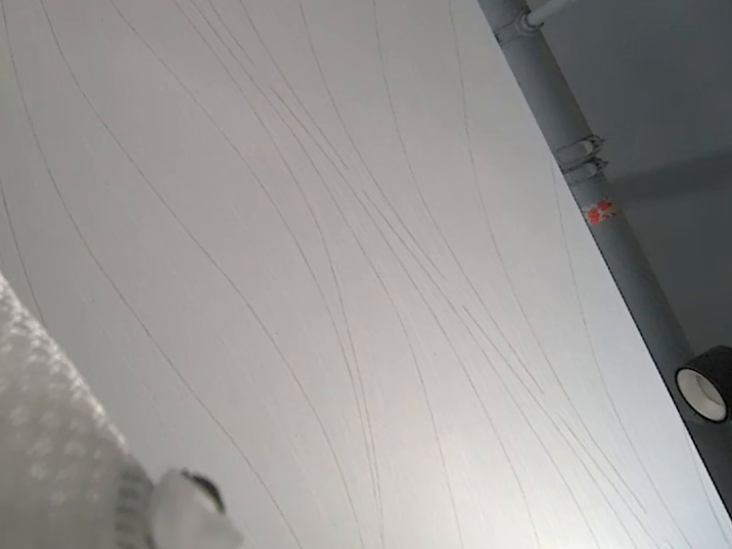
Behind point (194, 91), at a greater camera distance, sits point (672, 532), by 15.7 cm.
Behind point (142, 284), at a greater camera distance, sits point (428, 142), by 13.6 cm.
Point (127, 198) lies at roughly 71.0 cm from the camera.
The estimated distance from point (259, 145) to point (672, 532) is 57.4 cm.
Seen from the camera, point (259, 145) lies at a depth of 77.1 cm.
